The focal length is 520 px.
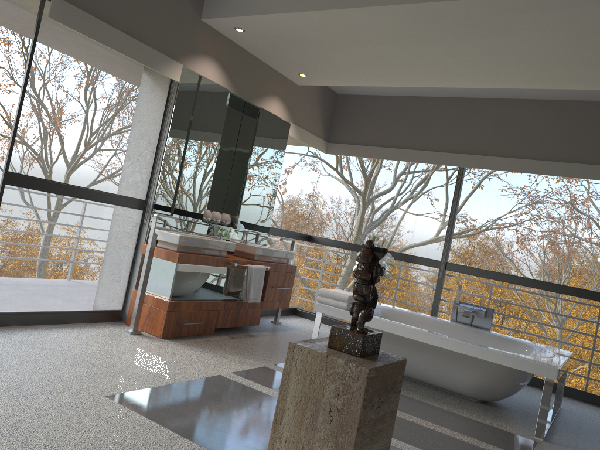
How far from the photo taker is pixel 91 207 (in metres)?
5.60

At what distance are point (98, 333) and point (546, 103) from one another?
4959mm

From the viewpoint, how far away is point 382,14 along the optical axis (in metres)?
3.88

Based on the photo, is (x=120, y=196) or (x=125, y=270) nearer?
(x=120, y=196)

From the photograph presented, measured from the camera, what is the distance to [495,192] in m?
7.54

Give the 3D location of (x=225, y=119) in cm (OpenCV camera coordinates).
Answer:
(-79, -105, 547)

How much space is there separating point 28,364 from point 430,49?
3740 millimetres

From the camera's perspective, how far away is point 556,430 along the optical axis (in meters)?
3.87

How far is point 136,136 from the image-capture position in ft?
27.3

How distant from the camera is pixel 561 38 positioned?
3702mm

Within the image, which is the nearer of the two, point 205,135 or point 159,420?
point 159,420

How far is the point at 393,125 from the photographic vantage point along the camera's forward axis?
646 centimetres

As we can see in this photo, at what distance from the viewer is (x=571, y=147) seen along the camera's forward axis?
5.39 m

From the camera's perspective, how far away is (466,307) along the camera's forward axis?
516cm

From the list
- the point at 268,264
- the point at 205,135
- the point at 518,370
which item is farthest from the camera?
the point at 268,264

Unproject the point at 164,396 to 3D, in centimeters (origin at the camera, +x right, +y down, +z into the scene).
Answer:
(-76, 100, 293)

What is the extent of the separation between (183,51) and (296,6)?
3.64 feet

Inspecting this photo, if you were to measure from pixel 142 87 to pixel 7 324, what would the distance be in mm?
5484

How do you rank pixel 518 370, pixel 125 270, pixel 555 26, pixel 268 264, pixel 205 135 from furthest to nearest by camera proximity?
pixel 125 270 > pixel 268 264 > pixel 205 135 > pixel 518 370 > pixel 555 26

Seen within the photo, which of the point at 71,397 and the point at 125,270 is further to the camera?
the point at 125,270

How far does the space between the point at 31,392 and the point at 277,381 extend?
1.63m

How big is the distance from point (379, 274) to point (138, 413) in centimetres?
161

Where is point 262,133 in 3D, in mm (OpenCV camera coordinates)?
(-411, -940, 5646)
